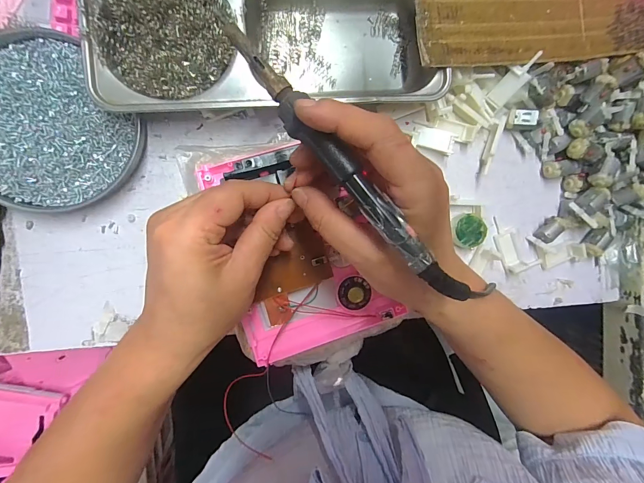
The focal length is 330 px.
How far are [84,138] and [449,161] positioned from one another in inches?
12.87

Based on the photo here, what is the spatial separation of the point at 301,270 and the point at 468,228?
0.166m

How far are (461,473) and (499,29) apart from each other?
34.6 centimetres

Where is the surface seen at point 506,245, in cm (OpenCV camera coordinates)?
(18.7, 0.3, 33.2)

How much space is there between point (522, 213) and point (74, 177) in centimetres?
41.8

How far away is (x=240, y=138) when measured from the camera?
298mm

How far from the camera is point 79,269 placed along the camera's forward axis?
0.964ft

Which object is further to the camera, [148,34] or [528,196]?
[528,196]

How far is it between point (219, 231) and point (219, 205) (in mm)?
15

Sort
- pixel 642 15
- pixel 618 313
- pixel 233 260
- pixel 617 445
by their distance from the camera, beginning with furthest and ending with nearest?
1. pixel 618 313
2. pixel 642 15
3. pixel 617 445
4. pixel 233 260

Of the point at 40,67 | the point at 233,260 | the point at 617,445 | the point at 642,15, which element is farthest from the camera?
the point at 642,15

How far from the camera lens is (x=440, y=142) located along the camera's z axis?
12.00 inches

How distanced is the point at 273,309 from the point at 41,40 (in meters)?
0.277

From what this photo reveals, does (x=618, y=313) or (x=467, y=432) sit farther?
(x=618, y=313)

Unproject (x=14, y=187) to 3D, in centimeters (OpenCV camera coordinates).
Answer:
(-24.1, -4.3, 26.7)

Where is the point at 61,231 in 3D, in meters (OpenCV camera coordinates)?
(-0.221, -0.010, 0.290)

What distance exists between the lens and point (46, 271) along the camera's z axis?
0.292 meters

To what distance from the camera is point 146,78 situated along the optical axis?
0.816 feet

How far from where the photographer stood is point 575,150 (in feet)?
0.997

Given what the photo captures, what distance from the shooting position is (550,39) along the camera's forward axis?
0.283 m

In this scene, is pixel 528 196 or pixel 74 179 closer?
pixel 74 179

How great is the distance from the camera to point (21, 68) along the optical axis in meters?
0.260

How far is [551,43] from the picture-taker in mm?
284
